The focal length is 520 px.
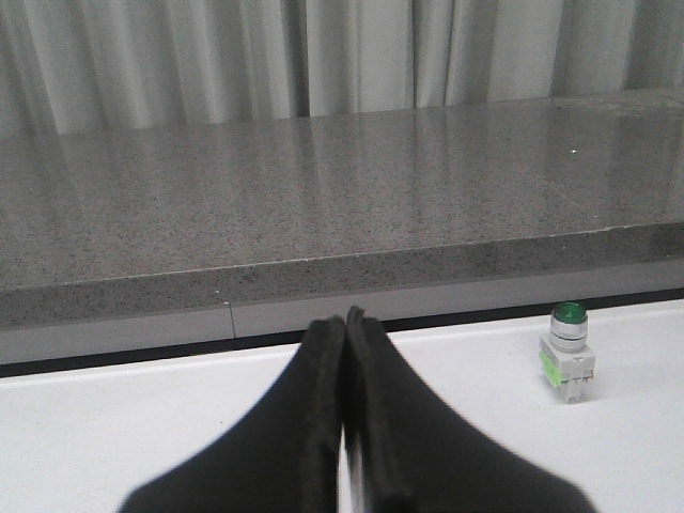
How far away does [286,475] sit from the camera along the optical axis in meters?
0.063

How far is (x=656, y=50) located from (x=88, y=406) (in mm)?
1224

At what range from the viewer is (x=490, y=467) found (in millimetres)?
64

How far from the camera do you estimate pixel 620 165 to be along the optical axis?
2.207ft

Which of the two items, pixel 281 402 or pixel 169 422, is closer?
pixel 281 402

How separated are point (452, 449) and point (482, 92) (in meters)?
1.140

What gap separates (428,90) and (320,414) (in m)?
1.038

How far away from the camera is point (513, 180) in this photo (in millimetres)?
649

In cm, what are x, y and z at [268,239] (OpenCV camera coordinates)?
(-7.6, 0.7, 53.9)

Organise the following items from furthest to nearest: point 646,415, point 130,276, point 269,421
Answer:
1. point 130,276
2. point 646,415
3. point 269,421

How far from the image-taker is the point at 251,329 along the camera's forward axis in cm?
52.3

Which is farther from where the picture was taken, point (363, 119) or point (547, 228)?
point (363, 119)

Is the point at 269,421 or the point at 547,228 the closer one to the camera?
the point at 269,421

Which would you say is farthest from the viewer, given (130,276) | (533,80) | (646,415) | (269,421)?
(533,80)

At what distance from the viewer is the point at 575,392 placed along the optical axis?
0.430 meters

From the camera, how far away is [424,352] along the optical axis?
0.508 meters

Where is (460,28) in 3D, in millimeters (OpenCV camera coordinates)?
(224, -391, 1009)

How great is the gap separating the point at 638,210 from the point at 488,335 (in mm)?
201

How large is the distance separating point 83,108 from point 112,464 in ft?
2.675

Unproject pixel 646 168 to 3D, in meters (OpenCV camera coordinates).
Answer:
(0.375, -0.080, 0.654)

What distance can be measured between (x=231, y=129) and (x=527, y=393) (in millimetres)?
742

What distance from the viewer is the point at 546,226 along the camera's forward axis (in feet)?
1.708

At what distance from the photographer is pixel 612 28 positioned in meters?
1.076
